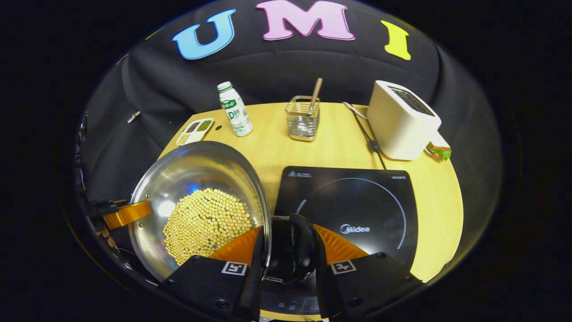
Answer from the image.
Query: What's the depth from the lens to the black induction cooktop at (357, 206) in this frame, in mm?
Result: In camera coordinates, the black induction cooktop at (357, 206) has a depth of 216 mm.
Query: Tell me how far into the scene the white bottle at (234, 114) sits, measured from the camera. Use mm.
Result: The camera is separated from the white bottle at (234, 114) by 364 mm.
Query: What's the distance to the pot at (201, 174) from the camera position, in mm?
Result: The image puts the pot at (201, 174) at a depth of 211 mm.
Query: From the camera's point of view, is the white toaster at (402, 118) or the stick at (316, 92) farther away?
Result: Of the stick at (316, 92) and the white toaster at (402, 118), the more distant from the viewpoint is the stick.
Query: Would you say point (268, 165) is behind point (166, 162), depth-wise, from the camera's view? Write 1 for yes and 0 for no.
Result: 1
